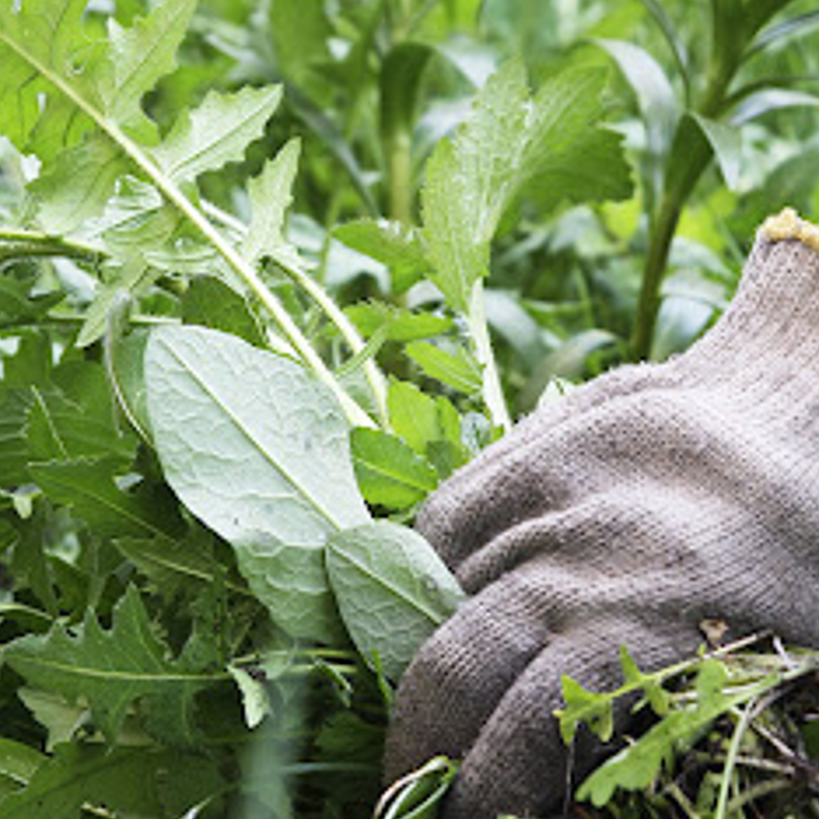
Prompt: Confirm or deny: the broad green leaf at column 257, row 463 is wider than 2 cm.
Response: yes

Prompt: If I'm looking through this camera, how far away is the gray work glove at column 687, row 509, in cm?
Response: 69.4

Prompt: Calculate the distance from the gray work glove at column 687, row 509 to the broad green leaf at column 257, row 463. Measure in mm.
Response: 117

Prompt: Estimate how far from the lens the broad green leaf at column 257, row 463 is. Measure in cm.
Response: 71.8

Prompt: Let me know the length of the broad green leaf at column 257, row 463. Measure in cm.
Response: 9.1

